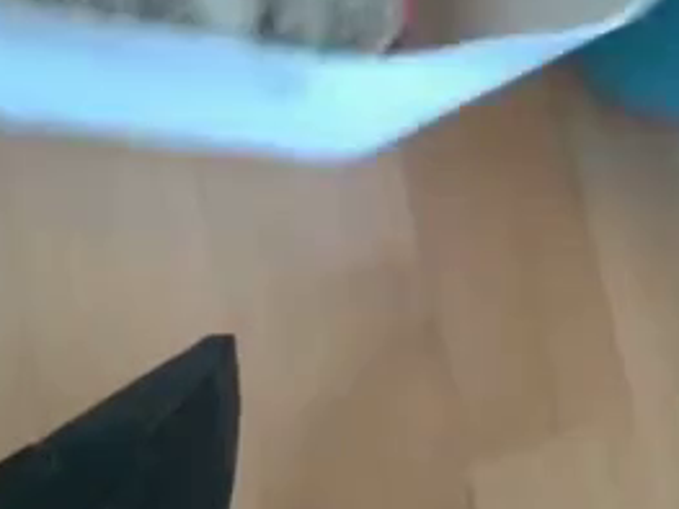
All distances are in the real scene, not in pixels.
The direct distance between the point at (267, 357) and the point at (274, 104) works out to 51 mm.
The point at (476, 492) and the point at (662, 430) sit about 52 mm from each other.
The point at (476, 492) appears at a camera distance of 180 mm.
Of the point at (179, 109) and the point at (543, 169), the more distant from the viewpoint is the point at (543, 169).
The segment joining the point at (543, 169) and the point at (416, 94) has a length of 62 mm.
